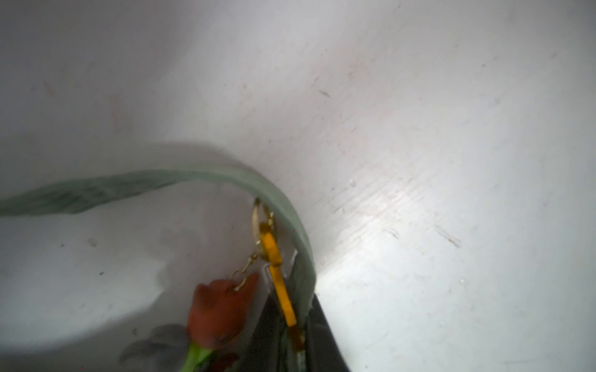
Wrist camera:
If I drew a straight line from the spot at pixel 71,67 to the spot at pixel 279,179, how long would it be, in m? ~0.085 m
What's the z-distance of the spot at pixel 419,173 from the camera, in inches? It's 3.5 in away.
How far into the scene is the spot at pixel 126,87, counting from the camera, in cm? I'd estimate 7.8 cm.
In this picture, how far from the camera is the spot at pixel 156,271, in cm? It's 9.9 cm away.
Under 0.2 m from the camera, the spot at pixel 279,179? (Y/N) Y
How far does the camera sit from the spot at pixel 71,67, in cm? I'd estimate 7.6 cm.
